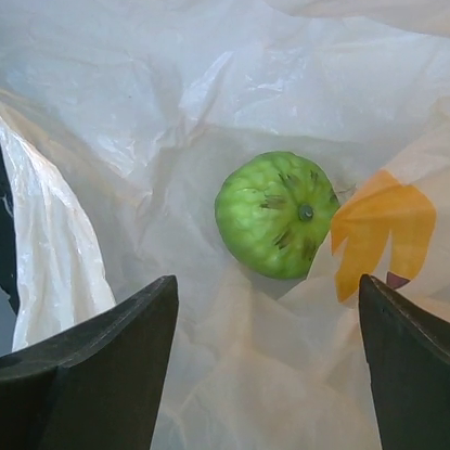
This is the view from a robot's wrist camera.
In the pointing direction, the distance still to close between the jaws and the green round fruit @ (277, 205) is 83mm.
